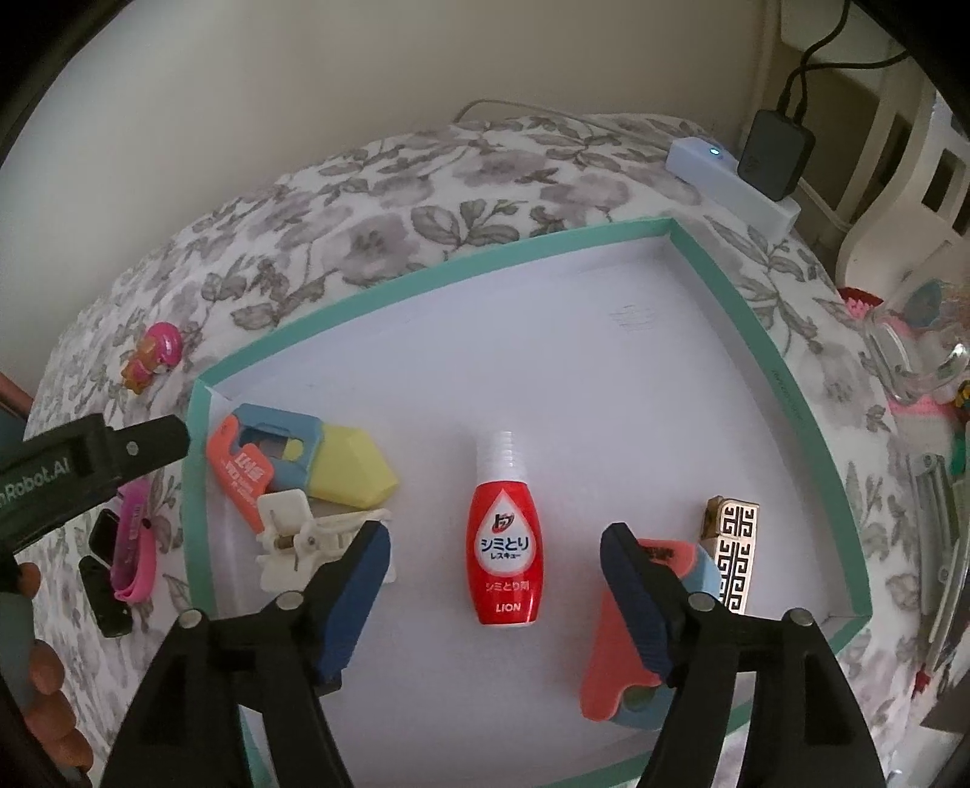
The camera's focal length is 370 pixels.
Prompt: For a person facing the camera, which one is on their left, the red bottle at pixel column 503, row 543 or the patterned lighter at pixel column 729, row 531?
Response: the patterned lighter

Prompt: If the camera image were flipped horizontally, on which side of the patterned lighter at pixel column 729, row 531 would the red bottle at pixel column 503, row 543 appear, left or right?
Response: right

